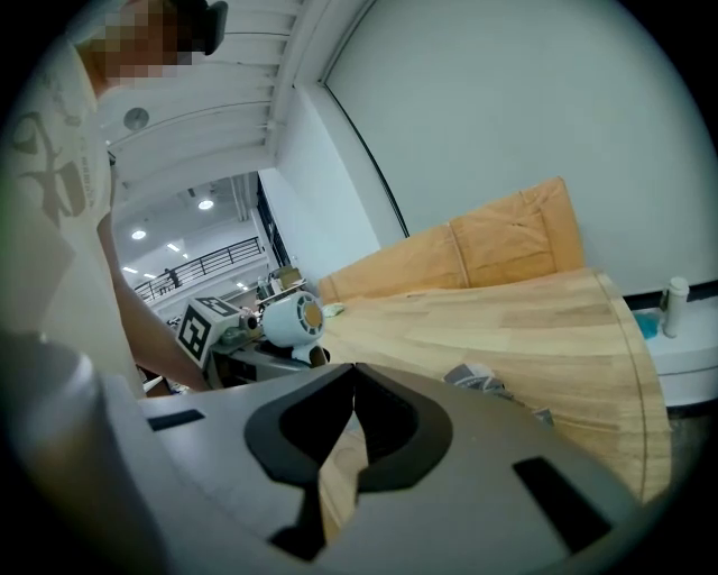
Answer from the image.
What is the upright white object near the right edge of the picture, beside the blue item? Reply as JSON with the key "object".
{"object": "white bottle"}

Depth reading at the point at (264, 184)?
2.72 m

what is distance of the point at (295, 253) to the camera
2.56 m

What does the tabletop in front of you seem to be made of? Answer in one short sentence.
The tabletop seems to be made of light-coloured wood.

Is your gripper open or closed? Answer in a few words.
Closed, with the fingertips together.

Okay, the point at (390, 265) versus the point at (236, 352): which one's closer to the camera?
the point at (236, 352)

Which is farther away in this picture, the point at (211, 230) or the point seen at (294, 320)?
the point at (211, 230)

